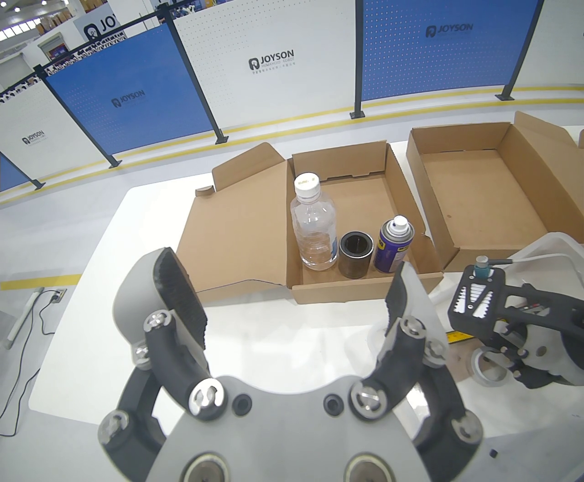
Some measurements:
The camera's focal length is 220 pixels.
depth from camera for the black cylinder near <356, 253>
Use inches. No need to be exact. ~13 in
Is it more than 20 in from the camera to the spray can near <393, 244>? no
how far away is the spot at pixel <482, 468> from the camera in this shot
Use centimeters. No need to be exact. ~21 cm
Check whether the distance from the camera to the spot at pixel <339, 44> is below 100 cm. no
